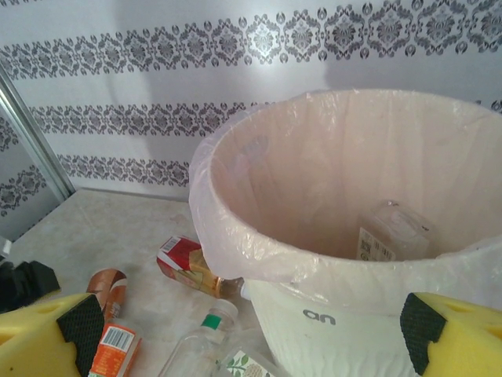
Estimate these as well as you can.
the bin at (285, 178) forward offset from fingertips along the approach axis (inches): 11.8
the bin left/right of gripper: right
